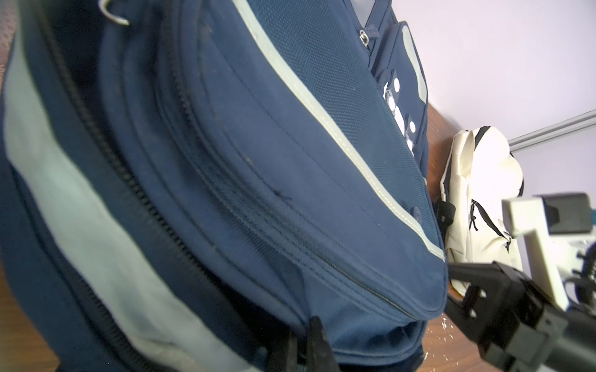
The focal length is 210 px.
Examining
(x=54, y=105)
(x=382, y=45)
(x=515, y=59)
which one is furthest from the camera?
(x=515, y=59)

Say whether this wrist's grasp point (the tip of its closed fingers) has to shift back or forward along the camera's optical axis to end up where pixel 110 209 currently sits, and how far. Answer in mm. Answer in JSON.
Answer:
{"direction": "back", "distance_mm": 34}

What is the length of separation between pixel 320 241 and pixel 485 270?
8.60 inches

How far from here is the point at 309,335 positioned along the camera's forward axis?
0.254 feet

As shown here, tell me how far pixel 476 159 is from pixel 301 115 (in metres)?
0.506

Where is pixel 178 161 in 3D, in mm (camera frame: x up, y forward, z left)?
(8, 63, 36)

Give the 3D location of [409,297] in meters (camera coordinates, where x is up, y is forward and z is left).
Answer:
(-0.057, 0.120, -0.065)

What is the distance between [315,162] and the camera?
9.0 cm

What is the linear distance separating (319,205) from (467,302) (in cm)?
22.0

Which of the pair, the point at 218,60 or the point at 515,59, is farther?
the point at 515,59

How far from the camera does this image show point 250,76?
72mm

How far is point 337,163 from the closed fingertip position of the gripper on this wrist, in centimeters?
6.6

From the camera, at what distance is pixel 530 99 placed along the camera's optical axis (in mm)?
510

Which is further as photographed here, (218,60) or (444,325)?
(444,325)

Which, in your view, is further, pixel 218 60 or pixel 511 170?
pixel 511 170

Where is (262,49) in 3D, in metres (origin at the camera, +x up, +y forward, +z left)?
(0.050, 0.079, 0.013)

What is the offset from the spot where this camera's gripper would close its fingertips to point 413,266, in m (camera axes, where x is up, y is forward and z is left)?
(0.004, 0.043, -0.077)

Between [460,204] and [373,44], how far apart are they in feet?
1.005

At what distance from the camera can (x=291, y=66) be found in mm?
97

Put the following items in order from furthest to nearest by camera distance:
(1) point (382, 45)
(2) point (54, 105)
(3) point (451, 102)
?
(3) point (451, 102)
(1) point (382, 45)
(2) point (54, 105)

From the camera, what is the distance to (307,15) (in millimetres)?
108

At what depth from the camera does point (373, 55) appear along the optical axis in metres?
0.220

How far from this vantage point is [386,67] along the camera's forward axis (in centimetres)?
23.0

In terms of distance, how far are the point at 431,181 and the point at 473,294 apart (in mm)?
261

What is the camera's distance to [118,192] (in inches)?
2.38

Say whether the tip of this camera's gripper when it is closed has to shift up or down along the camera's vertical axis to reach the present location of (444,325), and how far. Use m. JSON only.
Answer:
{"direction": "down", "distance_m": 0.150}

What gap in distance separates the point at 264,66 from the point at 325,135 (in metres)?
0.037
